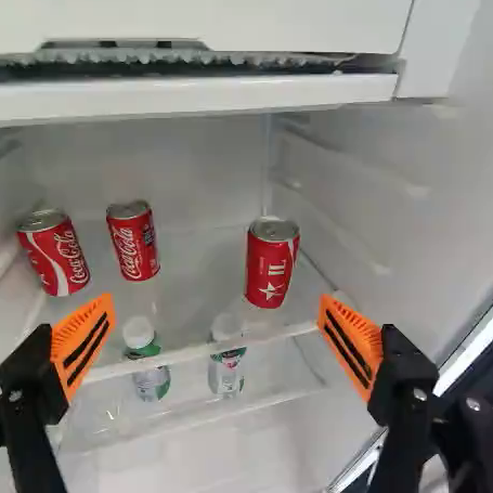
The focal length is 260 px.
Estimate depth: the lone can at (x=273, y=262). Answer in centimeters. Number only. 27.9
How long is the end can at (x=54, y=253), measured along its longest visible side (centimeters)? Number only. 11.1
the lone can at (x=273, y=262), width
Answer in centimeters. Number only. 5.5
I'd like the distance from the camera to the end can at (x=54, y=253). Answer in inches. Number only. 12.0
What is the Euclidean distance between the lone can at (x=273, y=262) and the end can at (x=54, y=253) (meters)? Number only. 0.254
